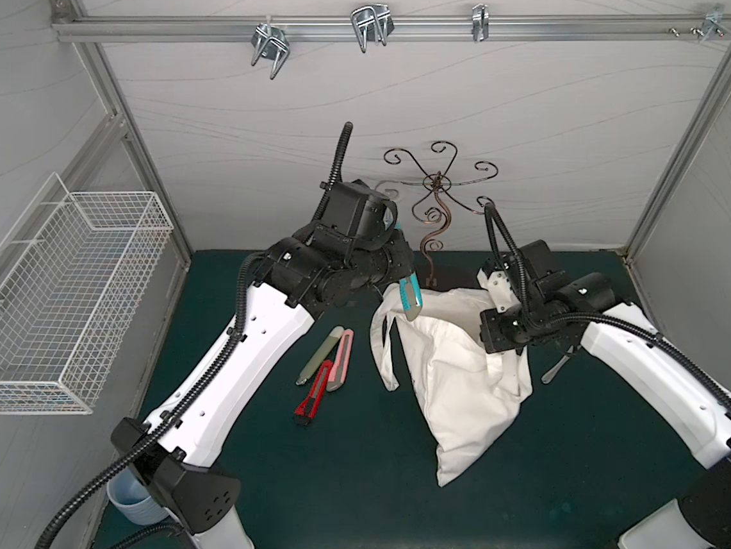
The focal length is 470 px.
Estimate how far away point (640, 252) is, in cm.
125.0
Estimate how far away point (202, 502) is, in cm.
44.0
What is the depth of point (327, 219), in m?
0.525
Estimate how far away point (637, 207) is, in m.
1.166
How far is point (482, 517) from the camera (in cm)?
82.7
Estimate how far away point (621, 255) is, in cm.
127.1
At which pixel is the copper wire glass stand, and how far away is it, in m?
(435, 202), 0.955 m
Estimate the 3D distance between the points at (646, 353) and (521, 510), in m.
0.458
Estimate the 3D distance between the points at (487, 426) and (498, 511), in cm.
15.8
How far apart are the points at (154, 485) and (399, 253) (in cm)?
38.6
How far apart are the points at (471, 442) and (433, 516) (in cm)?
14.9
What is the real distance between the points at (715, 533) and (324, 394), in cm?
69.3
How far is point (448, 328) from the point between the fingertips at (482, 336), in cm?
8.9
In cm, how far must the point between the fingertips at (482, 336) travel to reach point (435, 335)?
10.2
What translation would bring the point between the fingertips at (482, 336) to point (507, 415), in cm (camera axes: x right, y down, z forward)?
4.9, 14.4, 2.2
